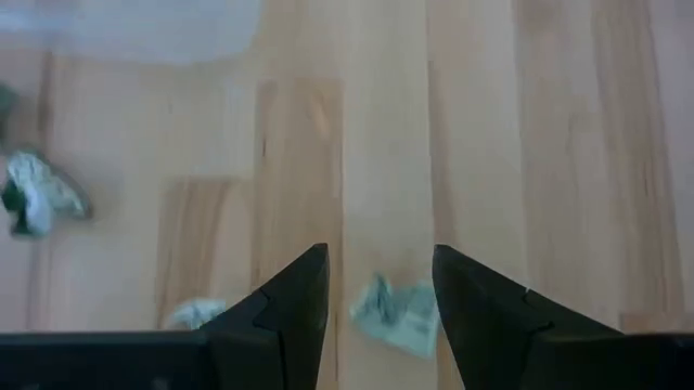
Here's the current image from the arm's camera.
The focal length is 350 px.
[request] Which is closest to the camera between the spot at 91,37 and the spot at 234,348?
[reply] The spot at 234,348.
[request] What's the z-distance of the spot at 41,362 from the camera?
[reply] 3.6cm.
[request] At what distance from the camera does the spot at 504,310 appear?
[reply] 6.6cm.
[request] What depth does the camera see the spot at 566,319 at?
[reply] 6.3cm.
